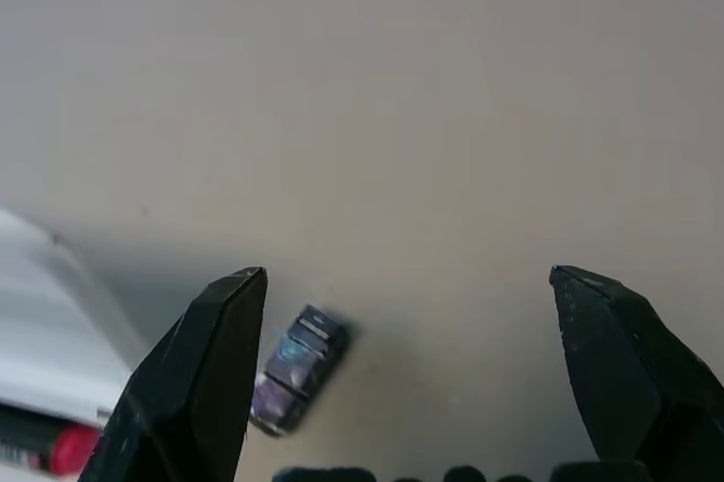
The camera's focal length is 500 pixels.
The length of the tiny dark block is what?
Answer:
It's 44 mm long.
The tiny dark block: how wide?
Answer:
Roughly 21 mm.
